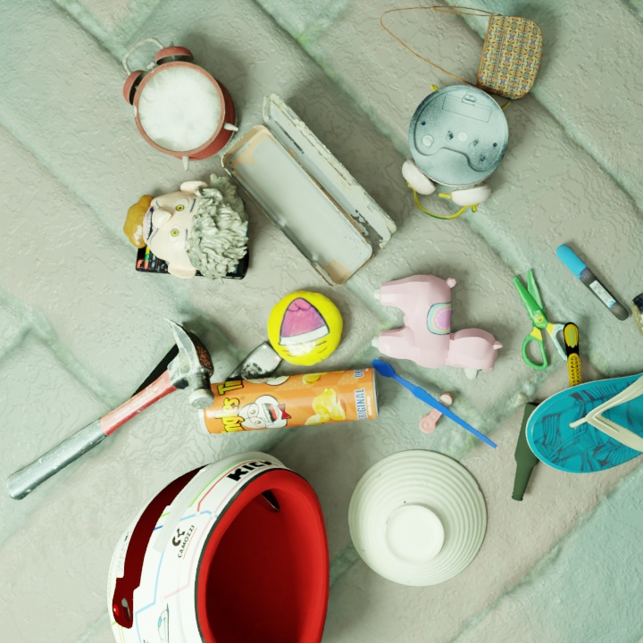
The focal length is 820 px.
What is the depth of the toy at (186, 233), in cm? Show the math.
Edge pixels: (122, 227), (248, 226)
Real span ≈ 15.0 cm
Span in the image = √((248 − 122)² + (227 − 226)²) = 126 px
Distance from the camera = focal length × real span ÷ span in the image = 820 × 15.0 ÷ 126 = 97.6 cm
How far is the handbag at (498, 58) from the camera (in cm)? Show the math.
Edge pixels: (380, 24), (541, 57)
Real span ≈ 19.4 cm
Span in the image = √((541 − 380)² + (57 − 24)²) = 164 px
Distance from the camera = focal length × real span ÷ span in the image = 820 × 19.4 ÷ 164 = 97.0 cm
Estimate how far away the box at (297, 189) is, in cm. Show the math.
Edge pixels: (248, 130), (368, 261)
Real span ≈ 21.2 cm
Span in the image = √((368 − 248)² + (261 − 130)²) = 178 px
Distance from the camera = focal length × real span ÷ span in the image = 820 × 21.2 ÷ 178 = 97.7 cm
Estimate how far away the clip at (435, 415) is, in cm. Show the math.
Edge pixels: (449, 392), (422, 432)
Real span ≈ 6.0 cm
Span in the image = √((449 − 422)² + (432 − 392)²) = 48 px
Distance from the camera = focal length × real span ÷ span in the image = 820 × 6.0 ÷ 48 = 102.5 cm
